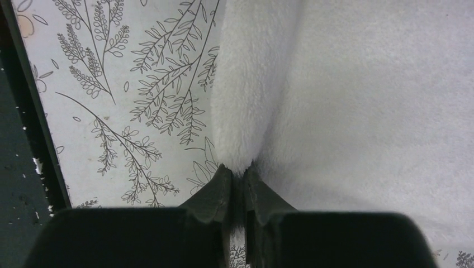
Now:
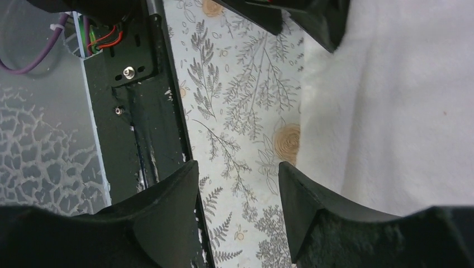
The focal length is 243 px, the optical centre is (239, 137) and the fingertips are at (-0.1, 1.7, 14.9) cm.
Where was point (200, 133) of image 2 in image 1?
[78, 122]
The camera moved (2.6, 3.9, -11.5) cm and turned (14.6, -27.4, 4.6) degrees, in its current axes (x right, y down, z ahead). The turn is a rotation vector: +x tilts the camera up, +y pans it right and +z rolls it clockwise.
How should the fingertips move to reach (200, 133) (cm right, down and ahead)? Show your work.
In image 1: (78, 122)
Lens distortion: small
Corrected for the turn = (78, 122) rotated by (-14.6, 27.4, -4.6) degrees = (213, 190)
Parallax in y = 190 − 133 = 57 px
Pixels from centre = 190 − 137 = 53 px
Depth = (focal length × move down − pixels from centre × move ahead) ÷ parallax = (243 × 3.9 − 53 × (-11.5)) ÷ 57 = (947.7 − (-609.5)) ÷ 57 = 1557.2 ÷ 57 = 27.3 cm
Right of the camera = (x − centre x) × depth ÷ focal length = (200 − 239) × 27.3 ÷ 243 = -4.4 cm
Down from the camera = (y − centre y) × depth ÷ focal length = (133 − 137) × 27.3 ÷ 243 = -0.4 cm
Offset = (right, down, depth) − fingertips = (-4.4, -0.4, 27.3) − (-0.1, 1.7, 14.9) = (-4.3, -2.1, 12.4) cm
Is that point where the fingertips would close? no
